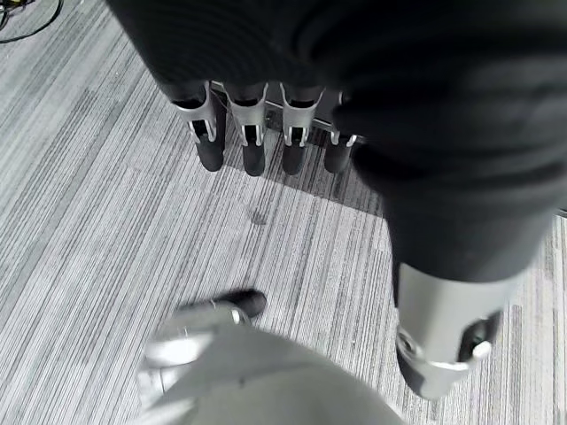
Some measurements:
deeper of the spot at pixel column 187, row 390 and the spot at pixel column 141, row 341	spot at pixel column 141, row 341
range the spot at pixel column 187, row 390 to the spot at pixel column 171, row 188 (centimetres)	53
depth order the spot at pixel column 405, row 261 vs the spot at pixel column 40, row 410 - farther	spot at pixel column 40, row 410
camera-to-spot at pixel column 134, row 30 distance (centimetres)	7
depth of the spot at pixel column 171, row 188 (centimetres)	62
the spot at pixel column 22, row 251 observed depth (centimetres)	54
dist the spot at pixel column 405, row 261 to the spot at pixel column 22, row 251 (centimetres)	72
